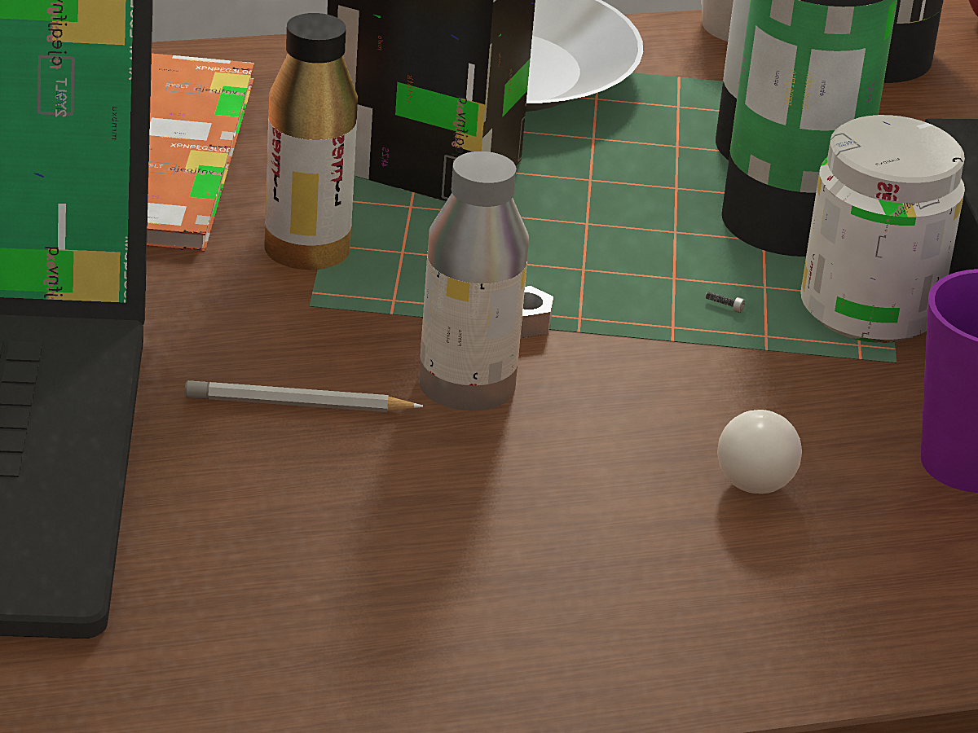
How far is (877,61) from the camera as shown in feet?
4.843

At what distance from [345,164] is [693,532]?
0.937ft

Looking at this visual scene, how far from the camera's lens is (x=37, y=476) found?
4.241 ft

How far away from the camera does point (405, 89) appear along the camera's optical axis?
152.2 centimetres

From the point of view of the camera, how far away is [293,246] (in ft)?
4.833

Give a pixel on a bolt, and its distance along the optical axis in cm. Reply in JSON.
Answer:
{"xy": [730, 302], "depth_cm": 147.4}

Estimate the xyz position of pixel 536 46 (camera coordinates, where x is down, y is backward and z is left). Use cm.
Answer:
(-19.3, -170.2, -2.9)

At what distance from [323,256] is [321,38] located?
0.124 metres

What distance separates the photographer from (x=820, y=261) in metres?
1.450

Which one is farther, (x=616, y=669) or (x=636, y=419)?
(x=636, y=419)

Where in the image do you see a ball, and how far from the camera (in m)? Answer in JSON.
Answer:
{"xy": [759, 451], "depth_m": 1.317}

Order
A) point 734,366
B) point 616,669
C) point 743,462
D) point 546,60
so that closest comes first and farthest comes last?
point 616,669
point 743,462
point 734,366
point 546,60

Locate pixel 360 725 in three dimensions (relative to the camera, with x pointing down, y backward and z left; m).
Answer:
(0.150, -1.184, 0.054)

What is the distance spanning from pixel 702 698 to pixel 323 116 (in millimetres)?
387

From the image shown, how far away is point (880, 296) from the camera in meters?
1.437

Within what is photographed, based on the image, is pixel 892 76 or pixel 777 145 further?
pixel 892 76

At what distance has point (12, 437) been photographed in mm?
1315

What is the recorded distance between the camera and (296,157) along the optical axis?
144.4cm
